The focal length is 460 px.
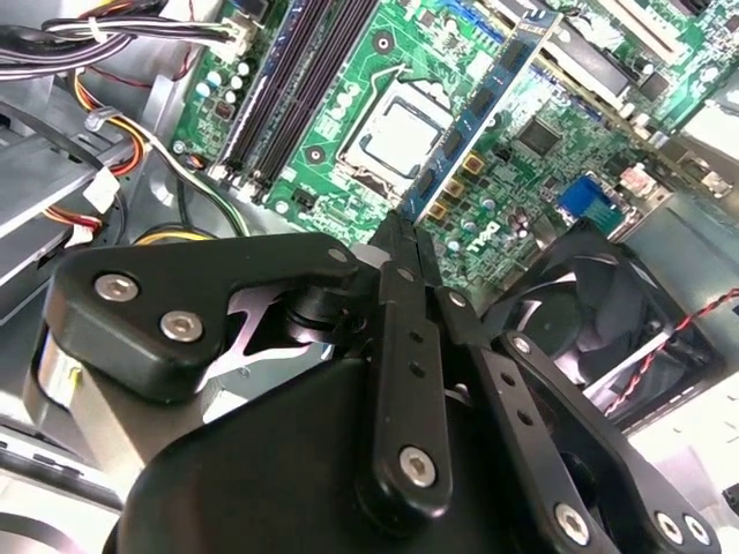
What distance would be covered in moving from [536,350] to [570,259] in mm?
135

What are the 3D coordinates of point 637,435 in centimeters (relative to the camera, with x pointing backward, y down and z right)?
(-17.3, 6.2, 10.3)

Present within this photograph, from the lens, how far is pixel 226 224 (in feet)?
1.050

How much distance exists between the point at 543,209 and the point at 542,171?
0.085 feet

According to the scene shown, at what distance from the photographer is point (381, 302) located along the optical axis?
103 mm

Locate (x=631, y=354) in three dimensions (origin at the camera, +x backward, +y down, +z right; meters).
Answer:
(-0.169, 0.030, 0.098)

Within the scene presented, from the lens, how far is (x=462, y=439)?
8.3 centimetres

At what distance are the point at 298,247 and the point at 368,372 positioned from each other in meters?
0.037

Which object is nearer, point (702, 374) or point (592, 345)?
point (702, 374)

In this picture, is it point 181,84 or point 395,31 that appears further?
point 181,84

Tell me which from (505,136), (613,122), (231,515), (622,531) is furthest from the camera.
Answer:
(505,136)

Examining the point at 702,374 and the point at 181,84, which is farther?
the point at 181,84

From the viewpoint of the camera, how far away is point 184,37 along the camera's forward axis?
8.27 inches

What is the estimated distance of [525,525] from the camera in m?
0.065

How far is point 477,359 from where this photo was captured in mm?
98

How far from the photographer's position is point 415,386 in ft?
0.260

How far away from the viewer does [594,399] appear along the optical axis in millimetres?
181

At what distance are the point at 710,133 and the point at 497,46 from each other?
0.121 meters

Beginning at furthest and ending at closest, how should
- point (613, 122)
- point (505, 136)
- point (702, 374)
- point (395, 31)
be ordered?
point (505, 136)
point (395, 31)
point (613, 122)
point (702, 374)

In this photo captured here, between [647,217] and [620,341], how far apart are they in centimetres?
10.2

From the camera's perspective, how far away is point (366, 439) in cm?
6.8

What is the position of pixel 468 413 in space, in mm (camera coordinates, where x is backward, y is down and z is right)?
(-90, 27, 20)
